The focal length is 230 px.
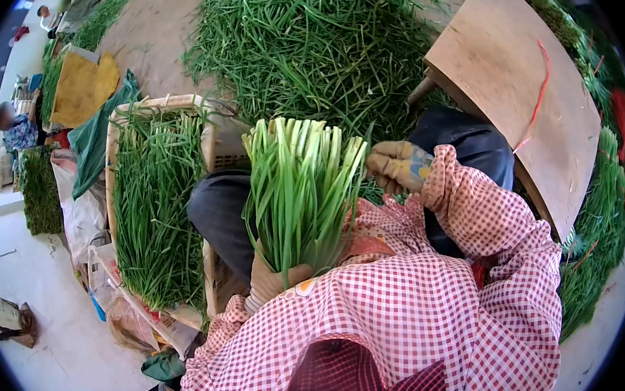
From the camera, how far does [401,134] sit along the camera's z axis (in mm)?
697

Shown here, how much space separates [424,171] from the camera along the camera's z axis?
264 millimetres

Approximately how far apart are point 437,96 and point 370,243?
0.642 metres

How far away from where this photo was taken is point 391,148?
29.6cm

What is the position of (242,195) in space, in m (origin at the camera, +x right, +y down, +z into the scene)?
(-0.119, 0.000, 0.367)

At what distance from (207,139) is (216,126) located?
35mm

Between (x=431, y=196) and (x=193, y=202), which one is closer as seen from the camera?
(x=431, y=196)

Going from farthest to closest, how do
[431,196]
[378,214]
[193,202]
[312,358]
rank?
[378,214], [193,202], [431,196], [312,358]

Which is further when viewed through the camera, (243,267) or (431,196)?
(243,267)

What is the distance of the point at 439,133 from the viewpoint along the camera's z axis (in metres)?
0.420

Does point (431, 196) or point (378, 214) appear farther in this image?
point (378, 214)

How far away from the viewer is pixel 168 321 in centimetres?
67.6

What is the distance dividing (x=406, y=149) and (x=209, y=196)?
0.322 metres

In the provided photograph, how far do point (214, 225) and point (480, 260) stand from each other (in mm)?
451

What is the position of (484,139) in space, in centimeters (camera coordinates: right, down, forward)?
(29.0, -9.2, 28.5)

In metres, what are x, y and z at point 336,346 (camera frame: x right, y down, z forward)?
(0.023, 0.137, 0.170)

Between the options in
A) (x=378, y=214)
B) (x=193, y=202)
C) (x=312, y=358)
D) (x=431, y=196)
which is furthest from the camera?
(x=378, y=214)

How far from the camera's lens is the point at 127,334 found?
60.1cm

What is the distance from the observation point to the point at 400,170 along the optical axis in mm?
280

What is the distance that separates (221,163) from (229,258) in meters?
0.281

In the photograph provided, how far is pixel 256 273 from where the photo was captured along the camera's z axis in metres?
0.322

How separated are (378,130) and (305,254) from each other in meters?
0.498

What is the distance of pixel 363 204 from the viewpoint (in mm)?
586
